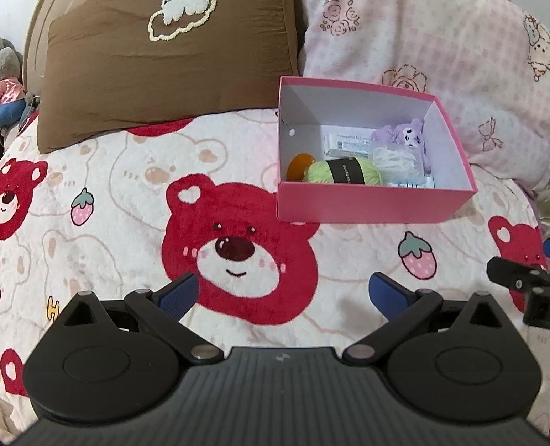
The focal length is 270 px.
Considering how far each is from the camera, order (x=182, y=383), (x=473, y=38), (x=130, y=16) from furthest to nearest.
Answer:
(x=130, y=16), (x=473, y=38), (x=182, y=383)

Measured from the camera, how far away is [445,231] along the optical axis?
383 millimetres

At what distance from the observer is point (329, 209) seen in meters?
0.348

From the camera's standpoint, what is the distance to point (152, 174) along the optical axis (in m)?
0.429

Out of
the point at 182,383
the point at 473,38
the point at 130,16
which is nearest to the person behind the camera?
the point at 182,383

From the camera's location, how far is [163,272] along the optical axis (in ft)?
1.143

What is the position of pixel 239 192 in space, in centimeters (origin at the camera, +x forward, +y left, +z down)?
(41.1, 5.5, -4.8)

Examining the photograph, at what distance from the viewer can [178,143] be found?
45.3 cm

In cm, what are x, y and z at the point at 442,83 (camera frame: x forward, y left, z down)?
(37.4, -31.4, -26.0)

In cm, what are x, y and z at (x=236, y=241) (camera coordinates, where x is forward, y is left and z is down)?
(37.4, 5.4, 2.6)

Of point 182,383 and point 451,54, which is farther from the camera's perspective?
point 451,54

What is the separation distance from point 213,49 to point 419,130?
1.323ft

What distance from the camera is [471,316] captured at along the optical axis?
2.60 inches

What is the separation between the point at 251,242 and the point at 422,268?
0.857ft

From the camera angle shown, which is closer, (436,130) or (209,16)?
(209,16)

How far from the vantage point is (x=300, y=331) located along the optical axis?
32.1cm

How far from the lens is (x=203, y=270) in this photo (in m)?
0.354

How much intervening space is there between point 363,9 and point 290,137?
0.273 metres

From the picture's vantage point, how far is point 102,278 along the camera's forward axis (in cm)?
33.5

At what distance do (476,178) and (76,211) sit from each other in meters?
0.789

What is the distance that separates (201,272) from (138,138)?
312mm

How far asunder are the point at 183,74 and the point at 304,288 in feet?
1.366

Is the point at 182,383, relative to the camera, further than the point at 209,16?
No
